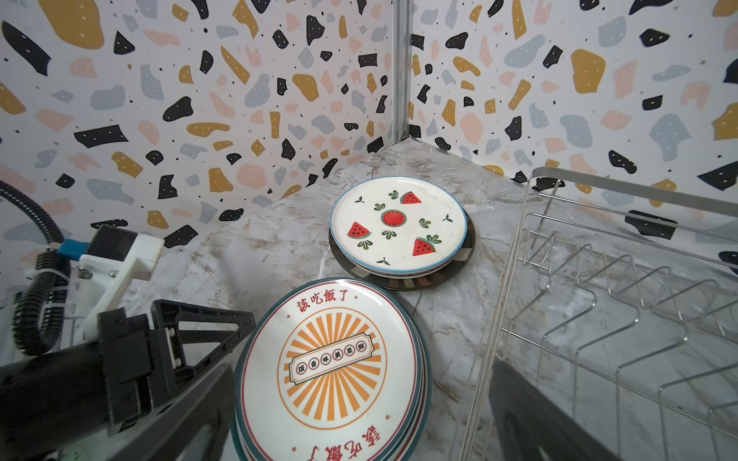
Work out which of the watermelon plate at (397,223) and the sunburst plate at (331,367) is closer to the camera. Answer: the sunburst plate
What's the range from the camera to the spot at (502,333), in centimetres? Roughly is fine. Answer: 30 cm
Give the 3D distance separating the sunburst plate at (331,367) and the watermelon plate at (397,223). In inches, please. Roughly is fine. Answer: 8 in
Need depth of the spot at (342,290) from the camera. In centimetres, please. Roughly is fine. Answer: 33 cm
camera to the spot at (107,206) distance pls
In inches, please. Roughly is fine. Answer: 17 in
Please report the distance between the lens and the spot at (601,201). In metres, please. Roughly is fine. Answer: 0.44 m
